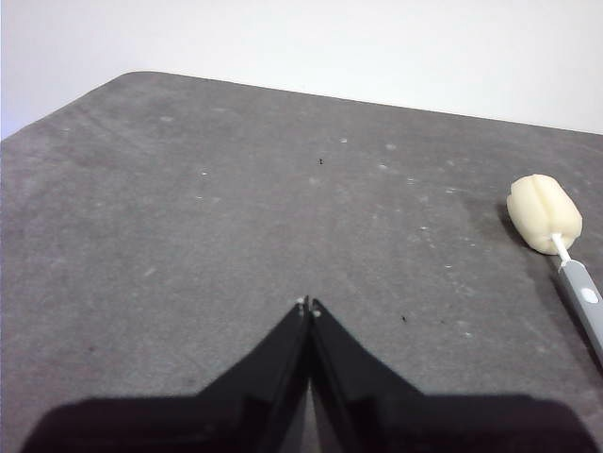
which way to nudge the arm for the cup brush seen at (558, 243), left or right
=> Right
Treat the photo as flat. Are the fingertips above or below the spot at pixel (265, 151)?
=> Below
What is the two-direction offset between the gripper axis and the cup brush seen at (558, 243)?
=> Right by 21.9 cm, down by 7.4 cm
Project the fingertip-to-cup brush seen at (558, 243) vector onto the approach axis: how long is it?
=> 23.4 cm
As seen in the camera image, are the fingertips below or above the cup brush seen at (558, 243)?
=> Below
